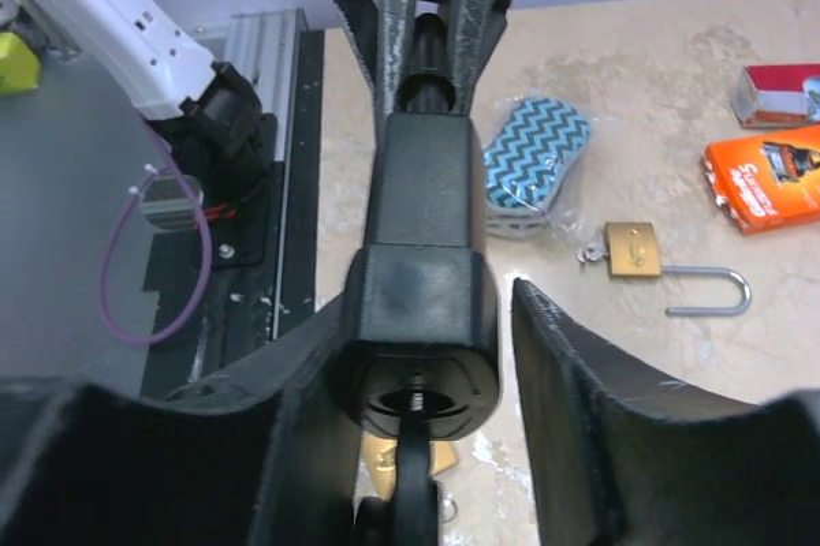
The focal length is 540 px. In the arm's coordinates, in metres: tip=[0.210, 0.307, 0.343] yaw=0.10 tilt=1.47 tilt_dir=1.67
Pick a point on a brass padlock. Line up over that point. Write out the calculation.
Brass padlock: pixel (377, 451)
Spot straight below the gripper: (443, 291)
Offset right in the picture ≈ -0.066 m
Offset up in the picture ≈ 0.021 m, ignoring height (the point only appears below the landing spot because of the viewpoint)
Picture right, in the arm's axes = (cos(yaw), sin(yaw)) = (cos(0.10), sin(0.10)) = (0.995, 0.100)
Picture up, in the arm's axes = (-sin(yaw), cos(yaw)) = (-0.100, 0.995)
Move = offset right · picture right + offset up · picture up = -0.066 · (0.995, 0.100) + 0.021 · (-0.100, 0.995) = (-0.068, 0.014) m
New position = tip + move = (0.210, 0.307) + (-0.068, 0.014) = (0.142, 0.321) m
Length of the move = √((-0.068)² + 0.014²) = 0.069 m
Lined up already (within 0.02 m)? 0.069 ≥ 0.02, so no
